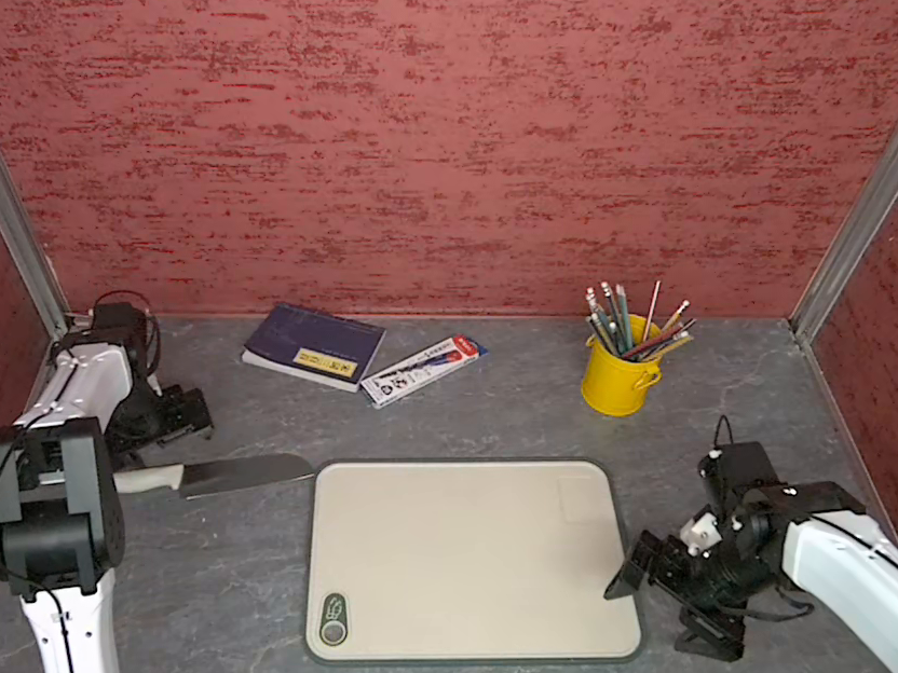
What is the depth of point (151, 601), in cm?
93.5
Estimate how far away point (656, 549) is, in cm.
80.0
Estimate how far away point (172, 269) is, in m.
1.202
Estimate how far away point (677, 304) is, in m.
1.038
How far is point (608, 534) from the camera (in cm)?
99.6
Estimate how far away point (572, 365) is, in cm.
118.8
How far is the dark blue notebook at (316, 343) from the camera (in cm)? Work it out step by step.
Physical size ≈ 18.9 cm
Endpoints: (260, 323), (373, 363)
Size in the image = √((373 − 260)² + (363 − 323)²) = 120 px
Focal length ≈ 780 px
Distance = focal length × physical size ÷ size in the image = 780 × 18.9 ÷ 120 = 122.8 cm
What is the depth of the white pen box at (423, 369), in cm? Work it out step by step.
Physical size ≈ 18.9 cm
Endpoints: (369, 396), (477, 342)
Size in the image = √((477 − 369)² + (396 − 342)²) = 121 px
Distance = focal length × physical size ÷ size in the image = 780 × 18.9 ÷ 121 = 121.8 cm
